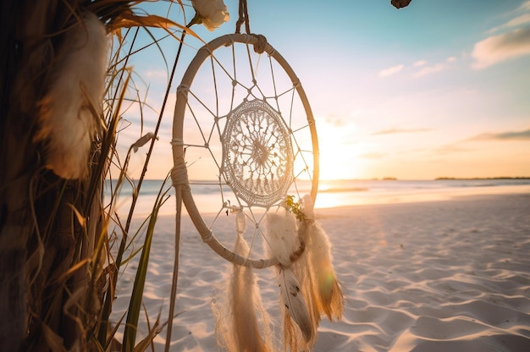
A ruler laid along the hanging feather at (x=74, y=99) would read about 17.0 cm.
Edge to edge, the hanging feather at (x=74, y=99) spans 5.7 cm.
